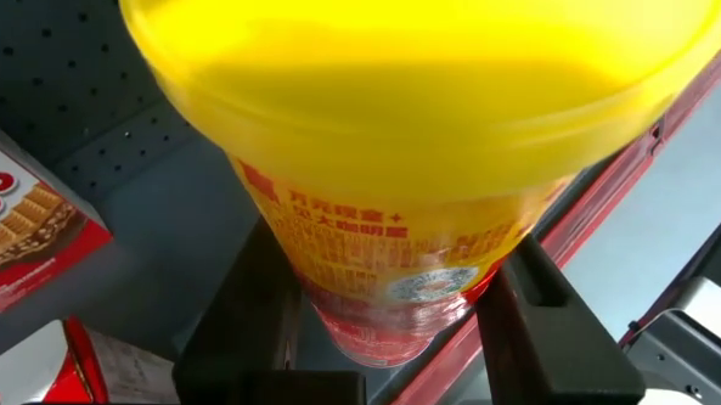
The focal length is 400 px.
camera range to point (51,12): 25.6 cm
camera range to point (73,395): 14.5 cm
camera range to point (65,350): 15.4 cm
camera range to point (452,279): 6.6 cm
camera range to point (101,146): 32.9 cm
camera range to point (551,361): 6.7 cm
